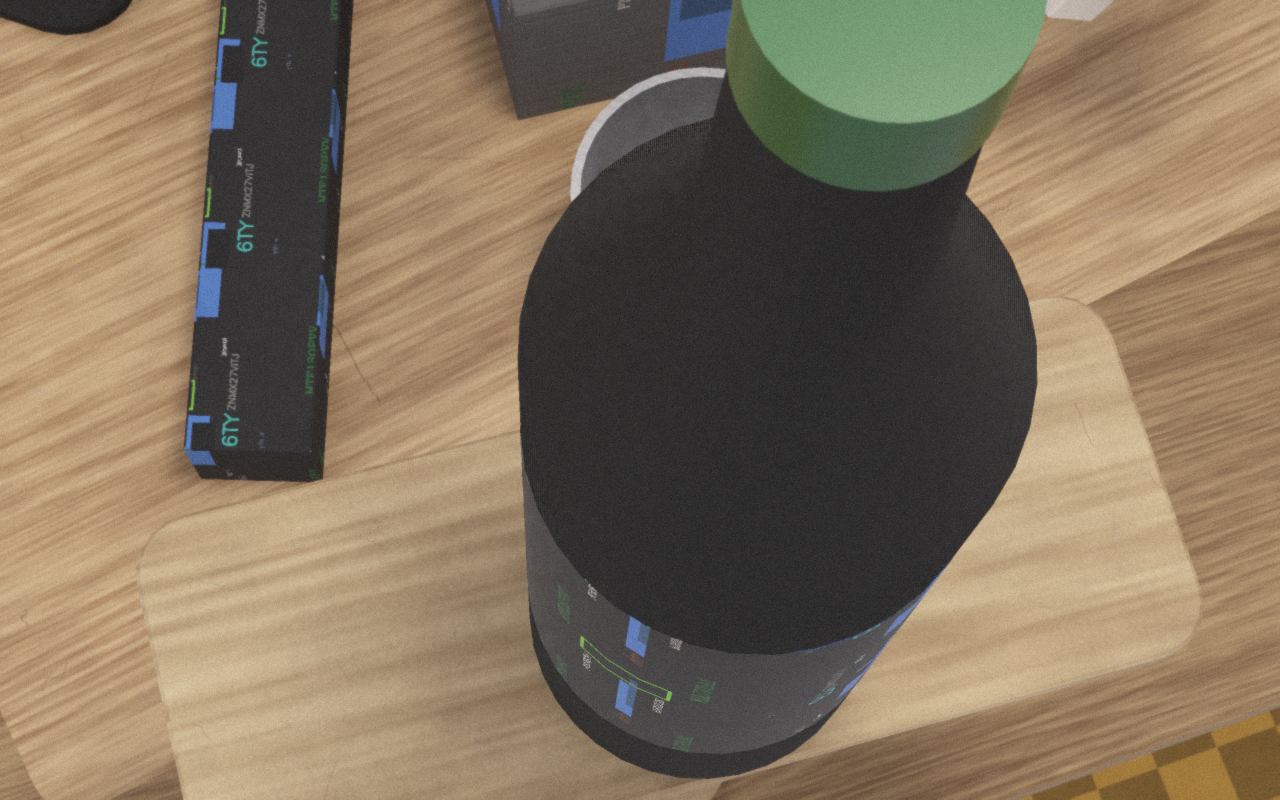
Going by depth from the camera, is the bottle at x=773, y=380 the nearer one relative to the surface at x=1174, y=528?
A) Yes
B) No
A
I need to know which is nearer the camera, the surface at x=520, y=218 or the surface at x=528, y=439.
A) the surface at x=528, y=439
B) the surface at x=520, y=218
A
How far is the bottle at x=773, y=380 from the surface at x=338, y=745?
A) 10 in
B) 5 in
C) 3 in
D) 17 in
A
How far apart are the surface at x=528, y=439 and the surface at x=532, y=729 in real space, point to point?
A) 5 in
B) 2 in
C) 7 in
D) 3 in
C
